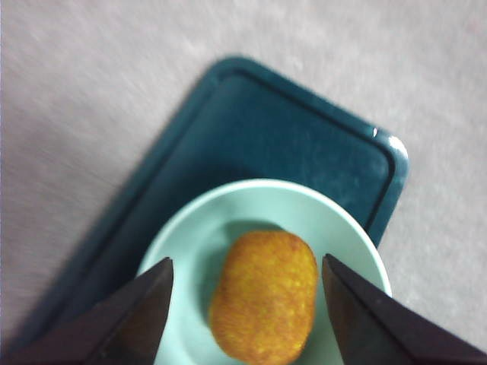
fingertips to the dark tray @ column 247, row 123 under 9in? Write 1 for yes and 0 for no. Answer: 1
